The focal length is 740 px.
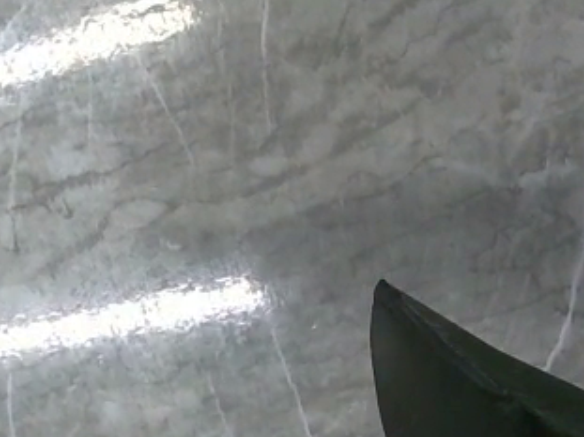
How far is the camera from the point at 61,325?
216 millimetres

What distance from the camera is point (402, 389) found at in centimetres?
12.8

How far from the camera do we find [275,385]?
0.211 m

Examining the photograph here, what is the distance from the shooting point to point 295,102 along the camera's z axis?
0.193 metres

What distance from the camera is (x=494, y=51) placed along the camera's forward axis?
0.184 metres

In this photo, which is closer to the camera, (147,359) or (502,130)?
(502,130)

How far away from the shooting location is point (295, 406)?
211 mm

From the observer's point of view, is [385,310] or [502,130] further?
[502,130]

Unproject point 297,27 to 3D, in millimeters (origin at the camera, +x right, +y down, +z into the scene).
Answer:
(1, -49, 189)

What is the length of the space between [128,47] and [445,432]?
5.29 inches

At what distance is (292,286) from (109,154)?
0.062 meters

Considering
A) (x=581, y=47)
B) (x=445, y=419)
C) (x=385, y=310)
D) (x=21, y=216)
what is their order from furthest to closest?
(x=21, y=216) → (x=581, y=47) → (x=385, y=310) → (x=445, y=419)

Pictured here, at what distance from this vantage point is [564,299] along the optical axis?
0.195 meters

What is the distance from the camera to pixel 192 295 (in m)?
0.208

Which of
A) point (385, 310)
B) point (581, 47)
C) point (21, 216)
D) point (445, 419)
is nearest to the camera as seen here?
point (445, 419)

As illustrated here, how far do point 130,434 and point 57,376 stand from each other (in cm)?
2.9

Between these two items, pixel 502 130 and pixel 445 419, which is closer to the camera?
pixel 445 419

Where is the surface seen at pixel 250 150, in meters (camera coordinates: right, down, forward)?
(-0.011, -0.018, 0.197)

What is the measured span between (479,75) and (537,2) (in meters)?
0.021

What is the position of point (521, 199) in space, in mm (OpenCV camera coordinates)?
(56, -5, 191)

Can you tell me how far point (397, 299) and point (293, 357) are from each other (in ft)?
0.253

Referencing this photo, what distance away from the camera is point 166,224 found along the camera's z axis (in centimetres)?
20.5

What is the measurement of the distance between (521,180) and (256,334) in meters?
0.080
